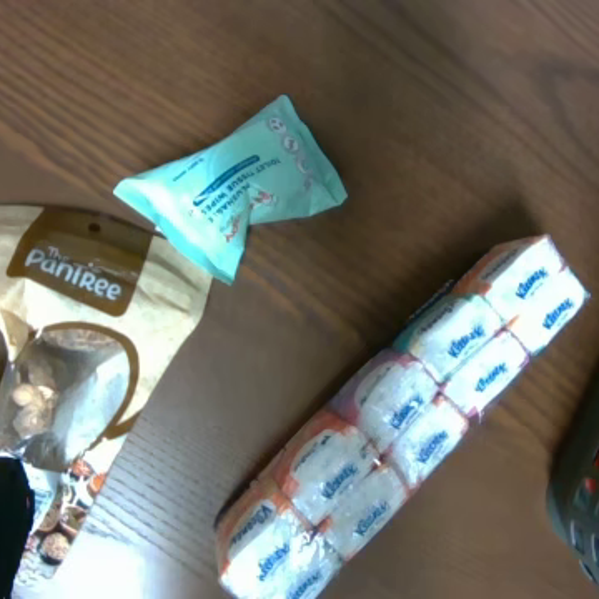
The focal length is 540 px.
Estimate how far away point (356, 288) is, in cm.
37.8
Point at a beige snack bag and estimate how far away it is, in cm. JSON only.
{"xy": [89, 290], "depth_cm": 31.1}
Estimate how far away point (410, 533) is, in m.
0.377
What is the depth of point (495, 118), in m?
0.399
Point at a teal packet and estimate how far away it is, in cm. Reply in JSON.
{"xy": [258, 180], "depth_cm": 32.6}
